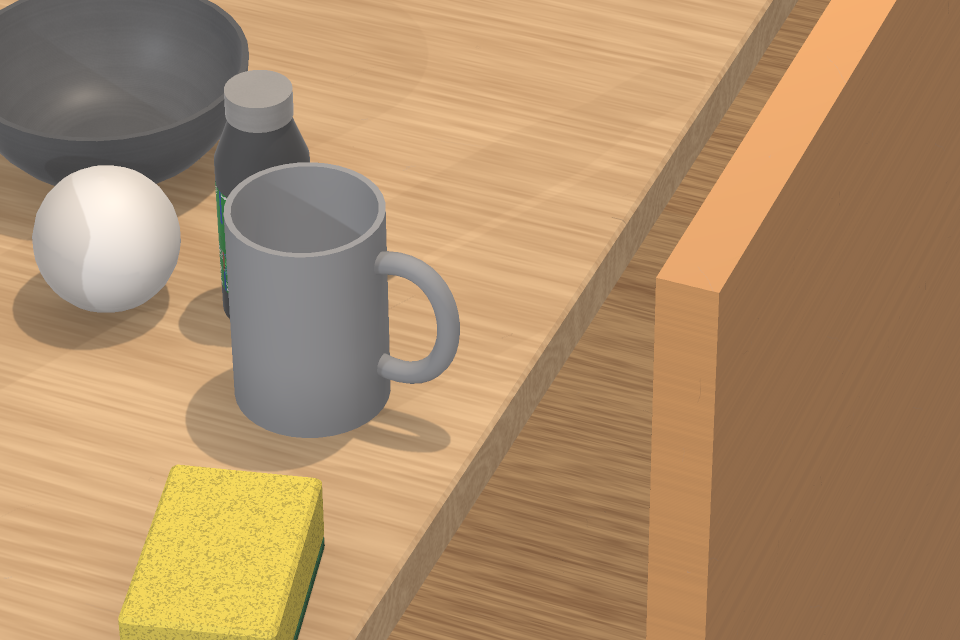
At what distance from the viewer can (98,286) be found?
1.638m

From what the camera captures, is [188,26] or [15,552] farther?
[188,26]

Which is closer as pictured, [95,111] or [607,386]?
[95,111]

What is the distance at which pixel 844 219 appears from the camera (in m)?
1.222

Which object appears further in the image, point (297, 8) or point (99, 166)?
point (297, 8)

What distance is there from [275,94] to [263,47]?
247 mm

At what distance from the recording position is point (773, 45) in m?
3.419

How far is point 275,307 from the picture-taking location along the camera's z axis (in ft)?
5.124

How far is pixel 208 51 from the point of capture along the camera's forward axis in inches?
70.25

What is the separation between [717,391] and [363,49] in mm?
755

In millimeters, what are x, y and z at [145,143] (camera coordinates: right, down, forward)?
(-154, -81, 1692)

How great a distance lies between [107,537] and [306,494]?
9.5cm

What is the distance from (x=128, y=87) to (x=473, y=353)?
261mm

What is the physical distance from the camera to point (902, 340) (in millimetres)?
1355

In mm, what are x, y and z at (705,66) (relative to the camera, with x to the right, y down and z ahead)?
(112, -126, 1831)

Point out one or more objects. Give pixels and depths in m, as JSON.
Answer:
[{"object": "mug", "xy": [320, 301], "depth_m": 1.558}, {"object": "ball", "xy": [106, 239], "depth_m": 1.630}]

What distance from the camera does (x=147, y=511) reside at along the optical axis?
1.565m

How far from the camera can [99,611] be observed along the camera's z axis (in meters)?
1.515
